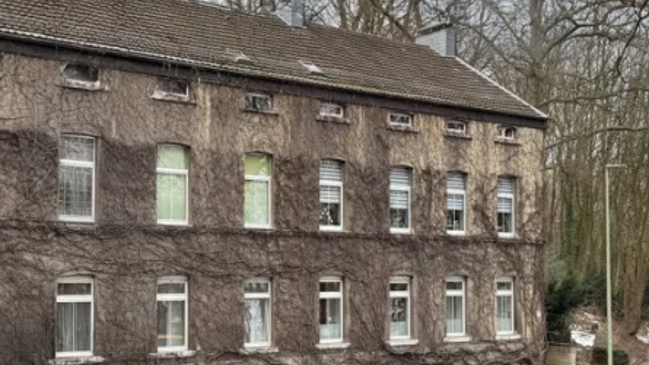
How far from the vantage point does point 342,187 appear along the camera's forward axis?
79.7 feet

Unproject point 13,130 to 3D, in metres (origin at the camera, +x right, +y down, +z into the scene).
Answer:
(-6.56, -1.10, 18.39)

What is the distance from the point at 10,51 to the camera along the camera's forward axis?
60.3ft

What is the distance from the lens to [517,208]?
28823 millimetres

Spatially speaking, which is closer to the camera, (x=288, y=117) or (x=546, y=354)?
(x=288, y=117)

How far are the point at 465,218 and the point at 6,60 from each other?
14.6 meters

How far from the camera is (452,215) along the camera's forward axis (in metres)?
27.0

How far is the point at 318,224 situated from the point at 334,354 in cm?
343

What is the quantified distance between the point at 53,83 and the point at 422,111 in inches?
446

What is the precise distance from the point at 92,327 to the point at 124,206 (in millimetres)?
2805

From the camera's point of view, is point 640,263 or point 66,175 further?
point 640,263

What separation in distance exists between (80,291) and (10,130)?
3.79m

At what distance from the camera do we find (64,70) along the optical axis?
1922 centimetres

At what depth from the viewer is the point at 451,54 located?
3227cm

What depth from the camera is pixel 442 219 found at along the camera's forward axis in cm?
2646

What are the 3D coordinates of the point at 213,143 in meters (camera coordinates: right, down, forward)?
(-2.70, -0.94, 21.60)

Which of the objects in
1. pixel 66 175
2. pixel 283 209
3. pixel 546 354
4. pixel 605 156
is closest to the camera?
pixel 66 175

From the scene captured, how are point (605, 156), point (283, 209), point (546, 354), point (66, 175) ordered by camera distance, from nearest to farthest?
1. point (66, 175)
2. point (283, 209)
3. point (546, 354)
4. point (605, 156)

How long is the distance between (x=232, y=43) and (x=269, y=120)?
8.42ft

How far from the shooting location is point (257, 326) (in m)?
22.2

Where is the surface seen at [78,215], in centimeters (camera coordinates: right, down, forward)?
(-548, 72, 1946)

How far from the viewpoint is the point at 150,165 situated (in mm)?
20418
